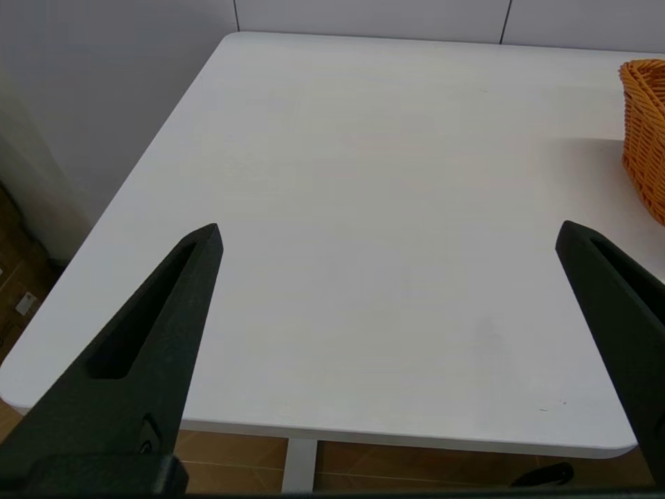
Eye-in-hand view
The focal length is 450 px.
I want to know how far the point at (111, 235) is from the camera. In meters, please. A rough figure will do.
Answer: approx. 0.40 meters
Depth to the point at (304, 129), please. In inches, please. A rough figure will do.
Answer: approx. 20 inches
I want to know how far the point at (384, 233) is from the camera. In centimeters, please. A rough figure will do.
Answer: approx. 40 centimeters
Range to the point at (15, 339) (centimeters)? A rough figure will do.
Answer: approx. 121 centimeters
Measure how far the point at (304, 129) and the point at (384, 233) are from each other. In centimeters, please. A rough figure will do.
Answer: approx. 18 centimeters
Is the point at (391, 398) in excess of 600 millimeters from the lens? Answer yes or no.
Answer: no
